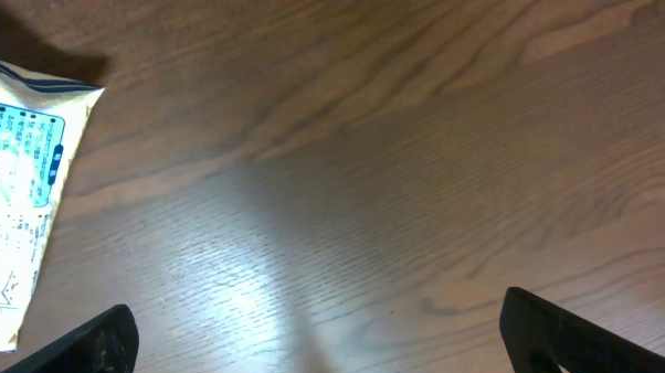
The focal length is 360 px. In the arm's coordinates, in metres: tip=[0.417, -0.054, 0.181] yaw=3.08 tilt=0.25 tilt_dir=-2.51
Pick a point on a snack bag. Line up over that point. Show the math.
Snack bag: at (7, 209)
Going straight down, the gripper lands at: (262, 178)
Gap right in the image: about -0.154 m
Gap up in the image: about -0.005 m
Image right, in the arm's axes = (cos(yaw), sin(yaw)) = (cos(3.08), sin(3.08)) = (-0.998, 0.062)
Image up, in the arm's axes = (-sin(yaw), cos(yaw)) = (-0.062, -0.998)
Move = gap right * image right + gap up * image up = -0.154 * (-0.998, 0.062) + (-0.005) * (-0.062, -0.998) = (0.154, -0.005) m
Goal = tip + move = (0.417, -0.054) + (0.154, -0.005) = (0.571, -0.059) m
Length of the move = sqrt(0.154^2 + (-0.005)^2) = 0.154 m
Already lined up (within 0.02 m)? 0.154 >= 0.02, so no
